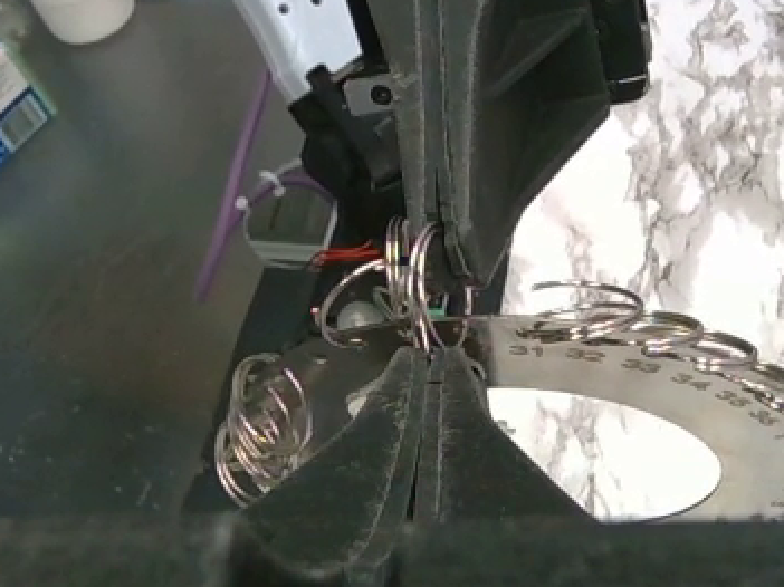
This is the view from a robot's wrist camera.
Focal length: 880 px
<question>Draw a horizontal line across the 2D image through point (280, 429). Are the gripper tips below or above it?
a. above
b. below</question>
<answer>a</answer>
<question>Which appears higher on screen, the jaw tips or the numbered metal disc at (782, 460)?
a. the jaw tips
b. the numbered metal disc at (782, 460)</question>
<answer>a</answer>
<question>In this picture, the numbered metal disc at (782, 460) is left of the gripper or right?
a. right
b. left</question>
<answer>a</answer>
